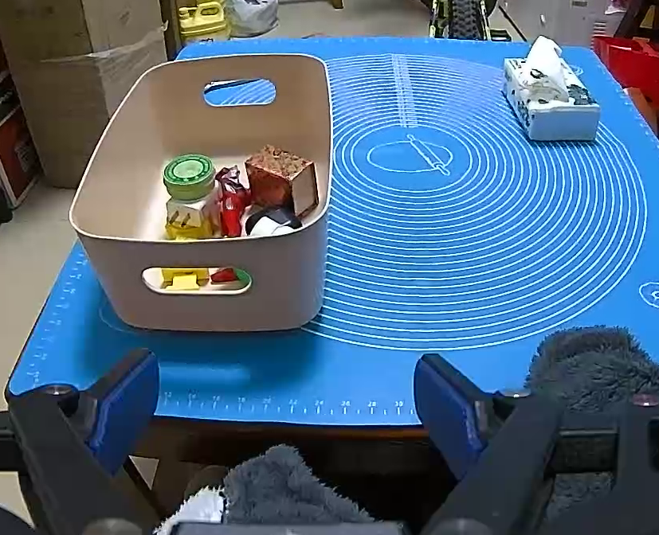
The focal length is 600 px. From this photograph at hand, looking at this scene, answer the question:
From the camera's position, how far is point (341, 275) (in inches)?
20.94

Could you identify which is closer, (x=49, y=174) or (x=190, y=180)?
(x=190, y=180)

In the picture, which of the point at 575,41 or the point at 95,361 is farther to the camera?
the point at 575,41

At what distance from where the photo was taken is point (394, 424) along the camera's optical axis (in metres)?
0.42

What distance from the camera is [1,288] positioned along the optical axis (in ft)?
3.73

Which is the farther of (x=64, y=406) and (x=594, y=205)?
(x=594, y=205)

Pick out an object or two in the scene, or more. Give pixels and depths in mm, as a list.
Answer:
- tissue box [552,99]: 652 mm
- blue mat [488,219]: 579 mm
- green-lidded jar [187,191]: 522 mm
- brown box [281,179]: 547 mm
- beige bin [122,155]: 534 mm

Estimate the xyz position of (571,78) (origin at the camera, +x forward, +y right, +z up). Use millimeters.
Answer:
(693, 314, 236)

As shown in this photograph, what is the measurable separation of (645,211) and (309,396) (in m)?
0.41

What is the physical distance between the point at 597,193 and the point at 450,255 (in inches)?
8.03

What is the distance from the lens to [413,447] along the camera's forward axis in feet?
1.40

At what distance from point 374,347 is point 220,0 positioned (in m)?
1.72

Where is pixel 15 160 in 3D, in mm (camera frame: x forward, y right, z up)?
(1299, -767, 253)

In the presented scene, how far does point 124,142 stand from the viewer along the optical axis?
0.54m

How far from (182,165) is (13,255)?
35.17 inches

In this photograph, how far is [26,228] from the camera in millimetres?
1280

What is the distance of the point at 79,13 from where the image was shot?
1.06 metres

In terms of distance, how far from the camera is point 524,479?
0.07m
